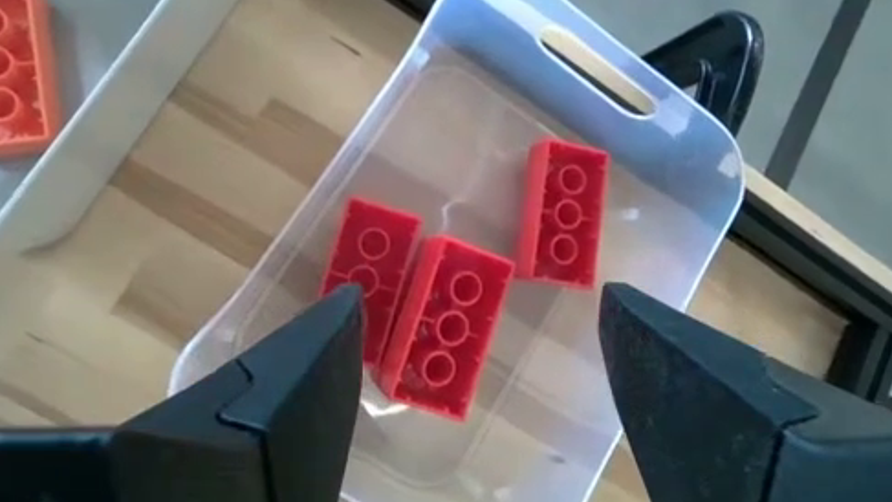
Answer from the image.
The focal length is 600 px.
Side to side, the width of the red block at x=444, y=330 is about 4 centimeters.
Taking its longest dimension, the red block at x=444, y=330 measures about 6 centimeters.
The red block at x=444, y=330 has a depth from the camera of 23 centimeters.
